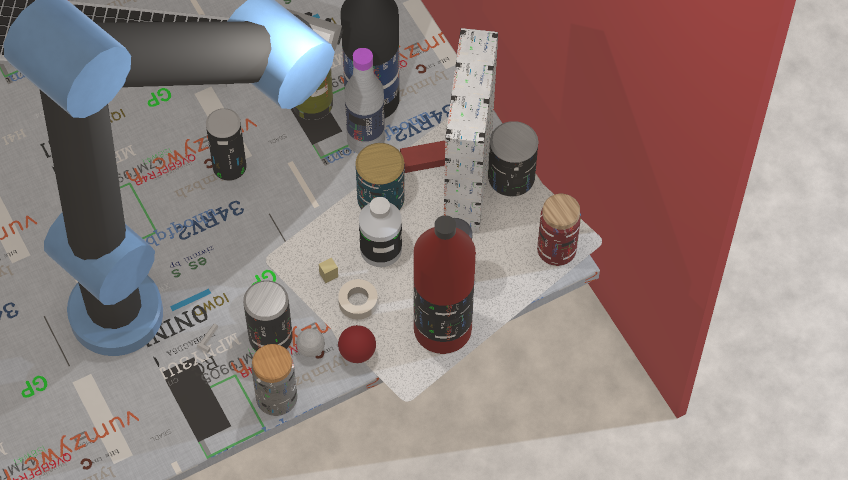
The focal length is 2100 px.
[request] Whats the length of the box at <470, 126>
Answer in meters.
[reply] ~0.29 m
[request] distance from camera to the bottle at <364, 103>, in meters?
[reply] ~3.19 m
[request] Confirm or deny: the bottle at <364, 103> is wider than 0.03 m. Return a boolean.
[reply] true
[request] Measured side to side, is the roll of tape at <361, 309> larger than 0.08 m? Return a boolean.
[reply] false
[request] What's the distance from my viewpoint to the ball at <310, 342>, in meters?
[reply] ~3.11 m
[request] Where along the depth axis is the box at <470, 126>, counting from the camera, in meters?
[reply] ~3.03 m
